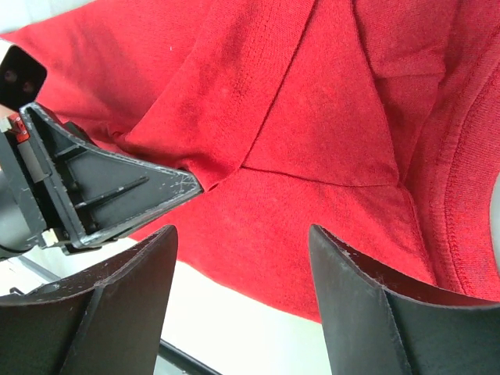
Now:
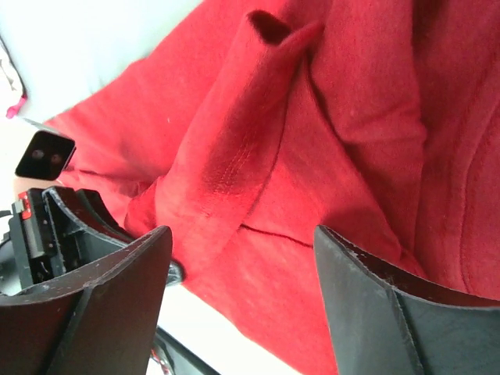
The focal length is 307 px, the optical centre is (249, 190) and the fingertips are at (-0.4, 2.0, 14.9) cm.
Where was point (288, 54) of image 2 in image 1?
out of view
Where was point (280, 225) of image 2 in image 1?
[280, 161]
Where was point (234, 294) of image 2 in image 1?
[208, 239]
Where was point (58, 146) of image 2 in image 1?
[32, 70]
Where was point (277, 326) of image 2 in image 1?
[254, 267]
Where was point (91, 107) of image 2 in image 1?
[56, 30]
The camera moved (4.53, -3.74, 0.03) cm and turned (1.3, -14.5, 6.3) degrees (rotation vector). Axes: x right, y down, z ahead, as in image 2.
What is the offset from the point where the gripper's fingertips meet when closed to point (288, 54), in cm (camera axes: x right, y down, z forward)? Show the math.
In image 1: out of view, so can't triangulate
Depth ≈ 11.0 cm
Right of the camera = (x − centre x) × depth / focal length = (288 − 249) × 11.0 / 307 = 1.4 cm
Down from the camera = (y − centre y) × depth / focal length = (54 − 190) × 11.0 / 307 = -4.9 cm
Offset = (right, down, depth) − fingertips = (1.4, -4.9, 11.0) − (-0.4, 2.0, 14.9) = (1.8, -6.9, -3.9) cm
Between the fingers? no
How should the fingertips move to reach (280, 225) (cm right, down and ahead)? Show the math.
In image 1: (280, 161)
Lens distortion: small
Corrected for the turn = (280, 161) rotated by (-1.3, 14.5, -6.3) degrees = (359, 159)
Parallax in x = 359 − 280 = 79 px
Pixels from centre = 359 − 249 = 110 px
Depth = (focal length × move right − pixels from centre × move ahead) / parallax = (307 × 4.53 − 110 × 0.03) / 79 = (1390.71 − 3.3) / 79 = 1387.41 / 79 = 17.6 cm
Right of the camera = (x − centre x) × depth / focal length = (280 − 249) × 17.6 / 307 = 1.8 cm
Down from the camera = (y − centre y) × depth / focal length = (225 − 190) × 17.6 / 307 = 2.0 cm
Offset = (right, down, depth) − fingertips = (1.8, 2.0, 17.6) − (-0.4, 2.0, 14.9) = (2.2, 0.0, 2.7) cm
Between the fingers? no
